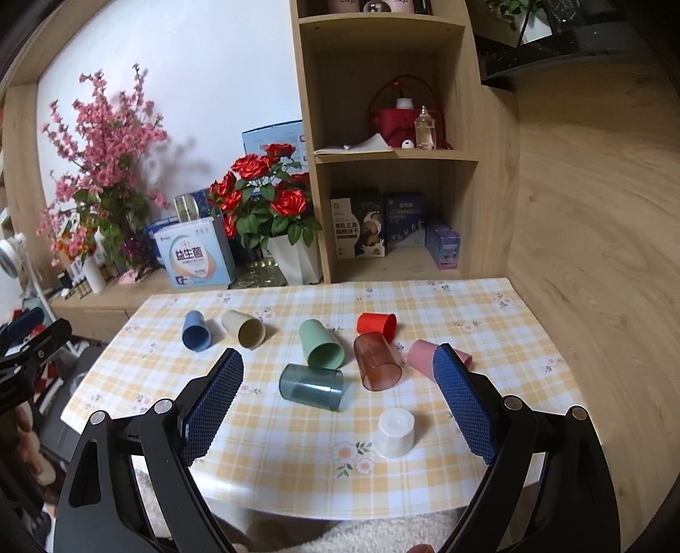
> Which is closer to the camera if you compare pixel <277, 301> and pixel <478, 179>?
Pixel <478, 179>, by the look of it.
> closer one? pixel <514, 200> / pixel <455, 392>
That's pixel <455, 392>.
> If I'm looking through this camera, how far away is pixel <385, 63>? No need to be exact.
That's 66 centimeters.
> please estimate depth for pixel <233, 198>
No need to be exact.
Depth: 57 centimeters.
